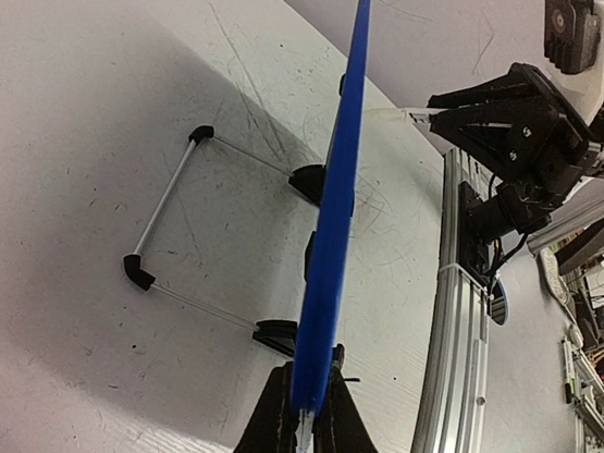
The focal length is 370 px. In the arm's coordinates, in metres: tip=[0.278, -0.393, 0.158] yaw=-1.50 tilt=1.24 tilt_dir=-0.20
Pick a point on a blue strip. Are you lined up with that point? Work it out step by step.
Blue strip: at (311, 363)
Where the gripper would land if it went straight down: (155, 405)
Offset right in the image ≈ -0.023 m, ignoring height (the point only appears right of the landing spot because of the viewpoint)
Offset up in the image ≈ -0.005 m, ignoring height (the point only appears above the landing spot because of the viewpoint)
Image right, in the arm's axes = (cos(yaw), sin(yaw)) = (cos(-1.50), sin(-1.50)) = (0.071, -0.997)
Image up, in the arm's axes = (-sin(yaw), cos(yaw)) = (0.997, 0.071)
Move = offset right * image right + offset up * image up = -0.023 * (0.071, -0.997) + (-0.005) * (0.997, 0.071) = (-0.007, 0.023) m
New position = tip + move = (0.278, -0.393) + (-0.007, 0.023) = (0.271, -0.370) m
Distance to move = sqrt((-0.007)^2 + 0.023^2) = 0.024 m
Lined up (within 0.02 m)? 0.024 >= 0.02, so no
